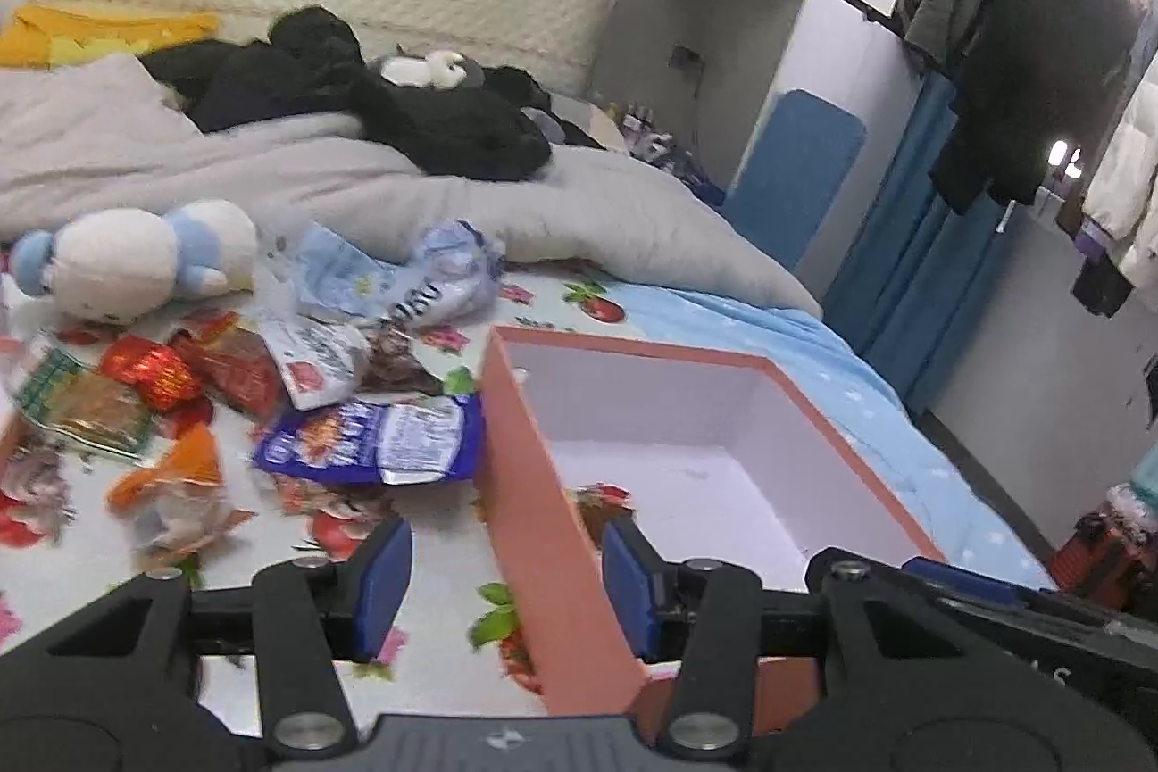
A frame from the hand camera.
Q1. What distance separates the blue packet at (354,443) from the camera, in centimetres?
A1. Roughly 51.7 centimetres.

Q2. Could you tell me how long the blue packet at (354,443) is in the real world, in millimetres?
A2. It's 183 millimetres long.

